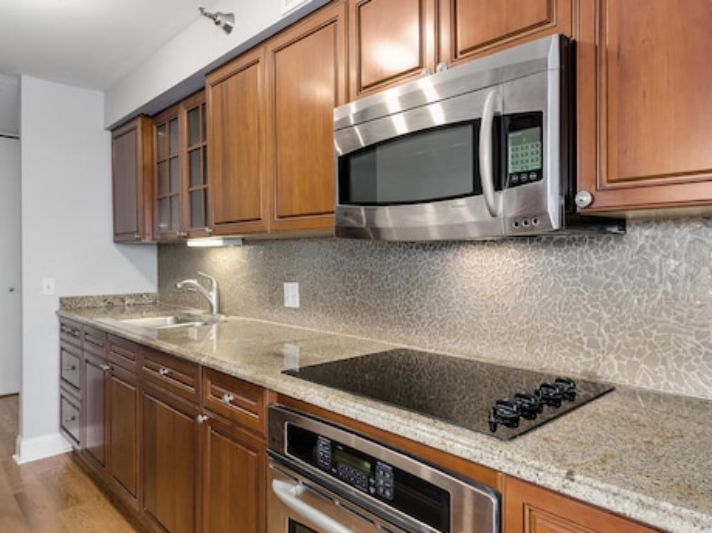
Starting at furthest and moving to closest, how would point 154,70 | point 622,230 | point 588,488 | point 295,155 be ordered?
point 154,70, point 295,155, point 622,230, point 588,488

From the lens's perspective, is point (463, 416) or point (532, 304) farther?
point (532, 304)

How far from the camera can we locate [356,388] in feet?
4.43

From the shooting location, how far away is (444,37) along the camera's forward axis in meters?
1.40

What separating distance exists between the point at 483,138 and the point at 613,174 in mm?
300

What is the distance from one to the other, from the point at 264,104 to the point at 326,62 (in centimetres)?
41

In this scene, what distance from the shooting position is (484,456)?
3.07 ft

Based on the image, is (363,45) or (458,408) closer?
(458,408)

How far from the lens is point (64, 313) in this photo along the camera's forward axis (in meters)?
3.35

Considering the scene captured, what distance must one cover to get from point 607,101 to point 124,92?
3.12m

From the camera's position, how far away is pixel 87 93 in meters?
3.63

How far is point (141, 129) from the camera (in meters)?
3.35

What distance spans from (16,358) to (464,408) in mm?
5106

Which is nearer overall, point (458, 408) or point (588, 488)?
point (588, 488)

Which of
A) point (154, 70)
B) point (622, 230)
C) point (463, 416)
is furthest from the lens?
point (154, 70)

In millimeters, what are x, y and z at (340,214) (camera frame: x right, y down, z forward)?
(-48, -170, 1693)

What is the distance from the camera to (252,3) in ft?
6.99

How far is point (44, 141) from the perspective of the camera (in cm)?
347

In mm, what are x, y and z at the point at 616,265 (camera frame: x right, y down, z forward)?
(694, -2, 1347)

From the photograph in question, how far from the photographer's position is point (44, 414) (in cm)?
346

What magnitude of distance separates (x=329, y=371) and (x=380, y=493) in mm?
467

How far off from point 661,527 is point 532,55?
937 millimetres

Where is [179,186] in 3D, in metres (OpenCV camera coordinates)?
(-1.01, -0.46, 3.04)
